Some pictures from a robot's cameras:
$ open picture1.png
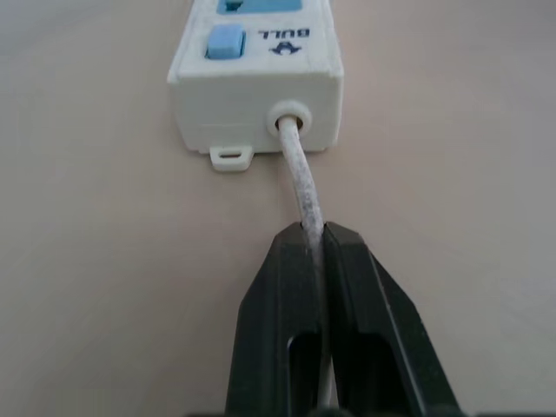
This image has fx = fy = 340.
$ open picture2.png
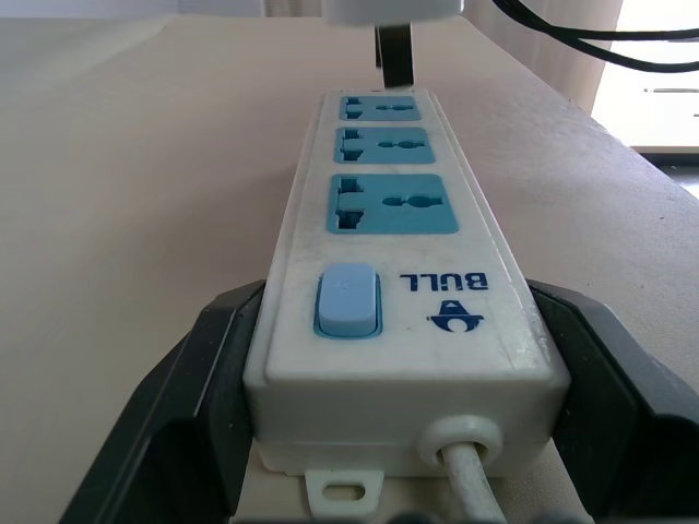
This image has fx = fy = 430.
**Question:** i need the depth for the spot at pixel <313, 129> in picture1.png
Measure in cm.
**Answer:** 12.3 cm.

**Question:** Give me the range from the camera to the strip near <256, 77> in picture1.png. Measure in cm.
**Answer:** 11.2 cm.

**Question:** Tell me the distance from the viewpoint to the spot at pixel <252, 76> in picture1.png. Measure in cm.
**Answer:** 11.2 cm.

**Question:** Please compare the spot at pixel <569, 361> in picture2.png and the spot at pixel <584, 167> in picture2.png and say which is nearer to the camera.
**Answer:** The spot at pixel <569, 361> in picture2.png.

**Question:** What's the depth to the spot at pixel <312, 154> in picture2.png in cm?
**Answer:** 14.8 cm.

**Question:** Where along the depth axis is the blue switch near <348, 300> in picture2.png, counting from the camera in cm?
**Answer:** 8.1 cm.

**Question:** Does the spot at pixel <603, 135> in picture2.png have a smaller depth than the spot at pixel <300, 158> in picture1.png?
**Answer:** No.

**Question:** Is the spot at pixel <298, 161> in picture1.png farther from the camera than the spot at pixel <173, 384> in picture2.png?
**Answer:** Yes.

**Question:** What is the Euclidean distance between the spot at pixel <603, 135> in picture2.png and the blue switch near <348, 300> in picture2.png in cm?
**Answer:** 24.2 cm.

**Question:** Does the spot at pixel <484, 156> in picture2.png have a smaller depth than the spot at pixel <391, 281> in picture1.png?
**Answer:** No.

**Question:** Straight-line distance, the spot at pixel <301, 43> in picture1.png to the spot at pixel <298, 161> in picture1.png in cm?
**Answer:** 4.8 cm.

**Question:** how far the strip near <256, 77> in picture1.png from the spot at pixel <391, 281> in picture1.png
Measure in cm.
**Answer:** 7.8 cm.

